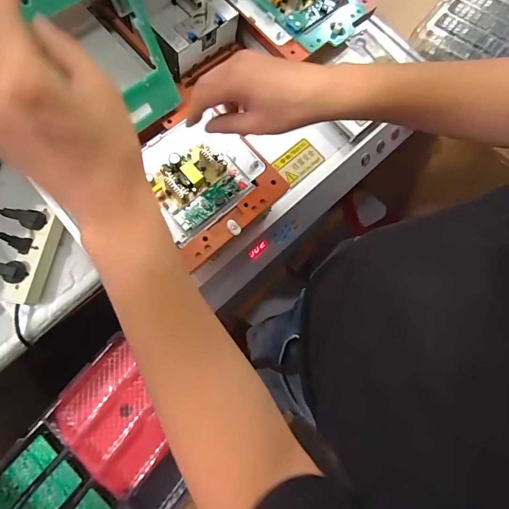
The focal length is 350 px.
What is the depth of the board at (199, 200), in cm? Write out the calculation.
Edge pixels: (162, 213), (230, 157)
True span ≈ 11.3 cm
Apparent span = sqrt((230 - 162)^2 + (213 - 157)^2) = 88 px
Distance from the camera = focal length * true span / apparent span = 350 * 11.3 / 88 = 44.9 cm
